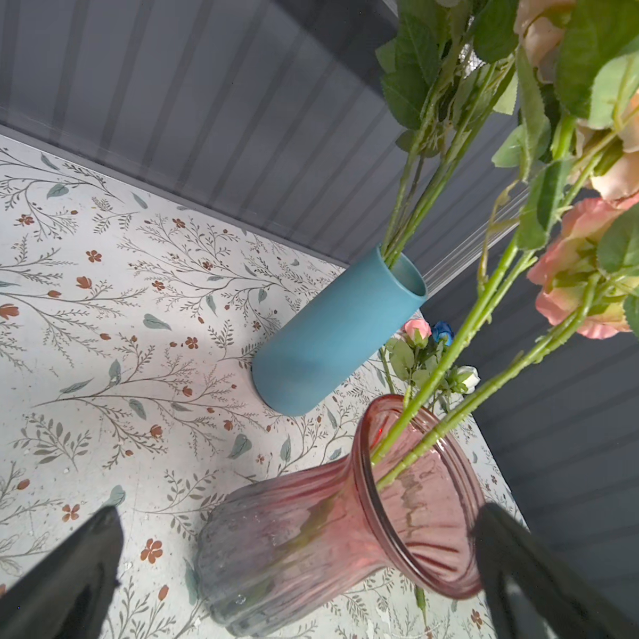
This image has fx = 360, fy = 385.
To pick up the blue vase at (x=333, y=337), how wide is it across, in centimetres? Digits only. 8.2
